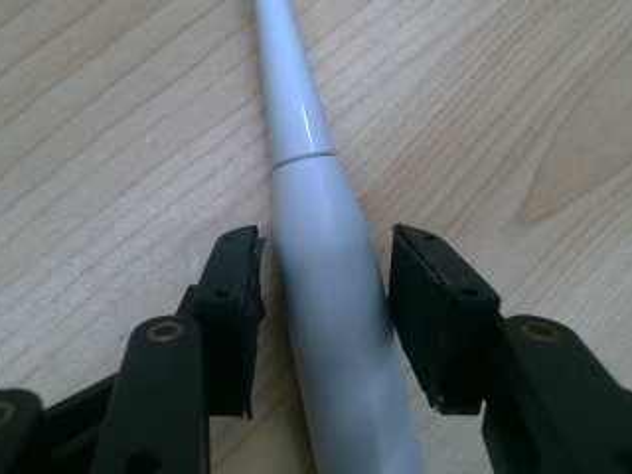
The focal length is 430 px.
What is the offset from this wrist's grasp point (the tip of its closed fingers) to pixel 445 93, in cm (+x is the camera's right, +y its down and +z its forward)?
(3.6, -4.8, 1.0)

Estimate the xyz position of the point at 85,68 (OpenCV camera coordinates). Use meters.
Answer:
(-0.061, -0.045, 0.108)

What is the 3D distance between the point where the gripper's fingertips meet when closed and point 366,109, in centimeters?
4.5

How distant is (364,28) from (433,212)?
0.055 m

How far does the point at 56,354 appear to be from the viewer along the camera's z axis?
10.4 centimetres

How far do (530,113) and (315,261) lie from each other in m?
0.085

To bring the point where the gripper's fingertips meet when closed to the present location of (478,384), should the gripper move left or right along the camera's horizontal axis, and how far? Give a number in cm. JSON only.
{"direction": "right", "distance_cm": 2.8}

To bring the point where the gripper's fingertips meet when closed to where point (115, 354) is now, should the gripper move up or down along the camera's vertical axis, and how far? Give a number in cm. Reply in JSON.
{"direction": "down", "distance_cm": 2.3}

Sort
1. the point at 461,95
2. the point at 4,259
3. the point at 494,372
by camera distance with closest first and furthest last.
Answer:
the point at 494,372, the point at 4,259, the point at 461,95

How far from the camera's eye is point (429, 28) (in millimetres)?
124

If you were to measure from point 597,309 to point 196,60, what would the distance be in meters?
0.132

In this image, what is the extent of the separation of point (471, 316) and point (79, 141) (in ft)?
0.332

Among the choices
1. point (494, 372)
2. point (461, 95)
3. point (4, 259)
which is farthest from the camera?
point (461, 95)

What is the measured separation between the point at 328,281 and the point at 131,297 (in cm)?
5.5

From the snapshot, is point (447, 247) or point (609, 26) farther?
point (609, 26)

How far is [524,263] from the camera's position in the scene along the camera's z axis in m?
0.125

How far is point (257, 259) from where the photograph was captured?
8.8 cm

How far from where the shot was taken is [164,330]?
0.218 ft

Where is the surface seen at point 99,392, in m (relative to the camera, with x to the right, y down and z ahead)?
(-0.034, 0.024, 0.064)

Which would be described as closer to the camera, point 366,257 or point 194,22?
point 366,257

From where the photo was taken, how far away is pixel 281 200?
0.296ft

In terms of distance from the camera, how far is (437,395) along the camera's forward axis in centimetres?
7.6

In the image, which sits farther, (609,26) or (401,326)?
(609,26)

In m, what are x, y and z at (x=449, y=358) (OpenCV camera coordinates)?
(0.022, 0.020, 0.073)

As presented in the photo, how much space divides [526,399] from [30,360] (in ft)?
0.360

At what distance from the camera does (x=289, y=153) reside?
90mm

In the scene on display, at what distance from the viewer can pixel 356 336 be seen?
0.278 feet
